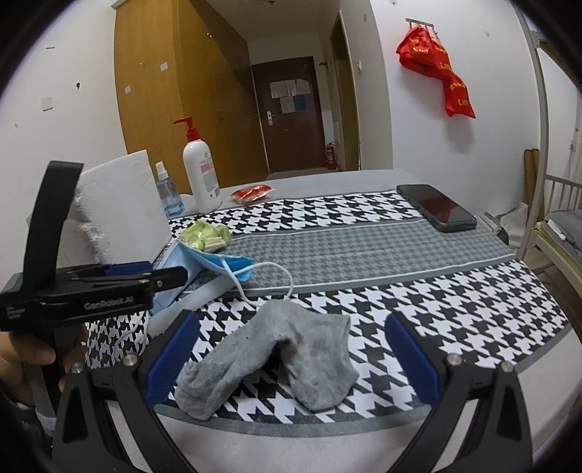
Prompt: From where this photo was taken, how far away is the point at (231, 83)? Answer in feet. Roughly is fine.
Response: ~6 feet

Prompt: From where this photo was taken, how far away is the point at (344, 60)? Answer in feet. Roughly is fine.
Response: ~6 feet

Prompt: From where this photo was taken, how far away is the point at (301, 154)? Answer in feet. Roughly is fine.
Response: ~12 feet

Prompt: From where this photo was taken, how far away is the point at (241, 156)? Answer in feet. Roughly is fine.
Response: ~8 feet

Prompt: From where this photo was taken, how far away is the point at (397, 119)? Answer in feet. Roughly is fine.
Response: ~3 feet

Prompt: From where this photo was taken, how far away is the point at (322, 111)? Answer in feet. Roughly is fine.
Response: ~10 feet

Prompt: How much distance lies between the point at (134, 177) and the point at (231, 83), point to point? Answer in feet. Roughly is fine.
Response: ~8 feet

